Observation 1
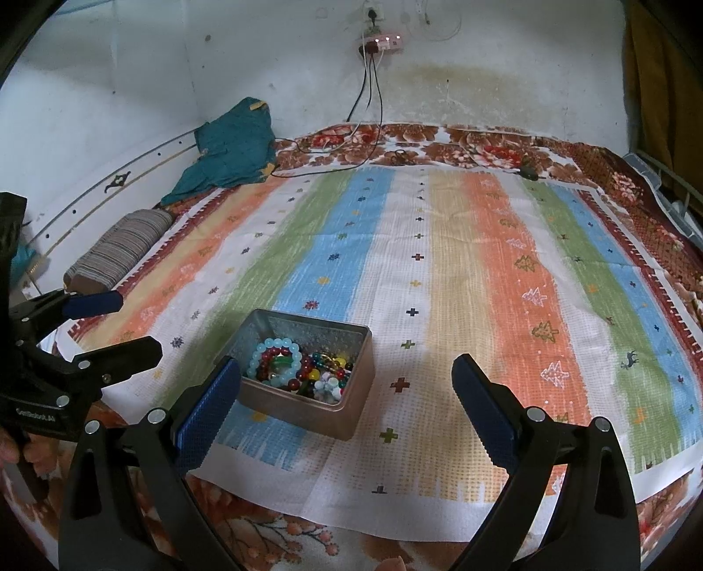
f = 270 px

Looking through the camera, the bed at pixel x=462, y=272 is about 38.9 cm away.
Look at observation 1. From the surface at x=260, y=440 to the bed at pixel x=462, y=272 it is 35.2 cm.
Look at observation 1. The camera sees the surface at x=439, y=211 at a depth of 53.5 cm.
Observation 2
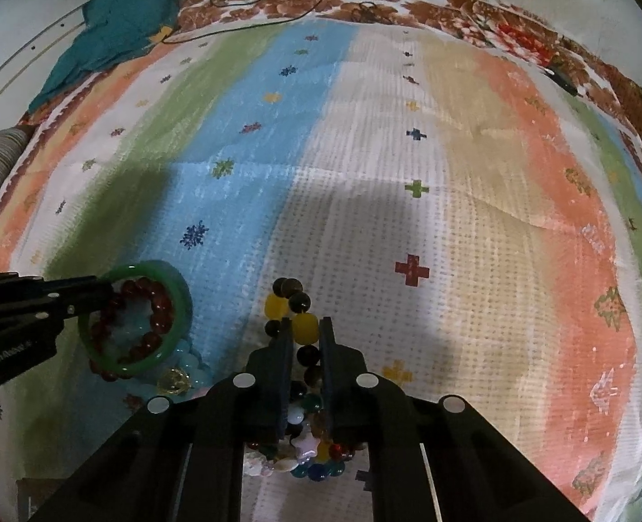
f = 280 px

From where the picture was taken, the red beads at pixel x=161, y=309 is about 14.4 cm away.
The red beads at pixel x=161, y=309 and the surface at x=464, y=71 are 43.3 cm apart.
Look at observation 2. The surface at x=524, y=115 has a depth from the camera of 23.6 cm.
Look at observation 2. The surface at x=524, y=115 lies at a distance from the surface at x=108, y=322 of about 46.0 cm.
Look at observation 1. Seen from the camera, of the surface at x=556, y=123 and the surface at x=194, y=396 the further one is the surface at x=556, y=123.
